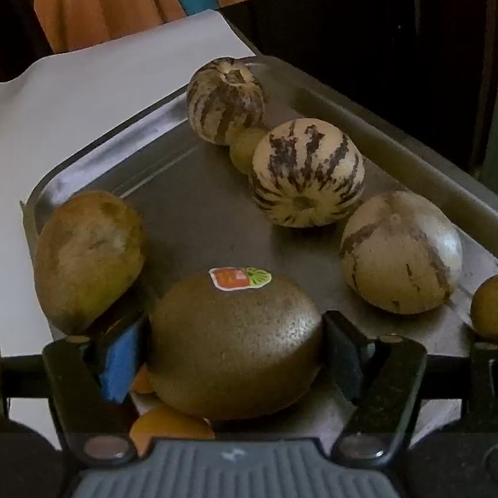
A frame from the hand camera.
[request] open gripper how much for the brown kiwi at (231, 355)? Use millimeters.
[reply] That'd be about 54 mm.
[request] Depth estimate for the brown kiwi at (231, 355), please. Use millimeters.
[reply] 126 mm or so.
